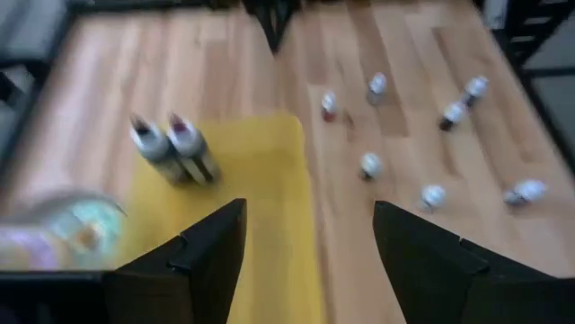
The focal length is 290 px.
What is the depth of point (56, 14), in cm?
53.1
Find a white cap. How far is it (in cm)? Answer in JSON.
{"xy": [372, 166], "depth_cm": 33.5}
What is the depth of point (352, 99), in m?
0.43
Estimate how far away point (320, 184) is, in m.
0.37
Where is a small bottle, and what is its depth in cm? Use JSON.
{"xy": [186, 138], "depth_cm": 28.8}
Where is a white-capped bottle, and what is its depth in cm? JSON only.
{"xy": [378, 85], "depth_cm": 39.3}
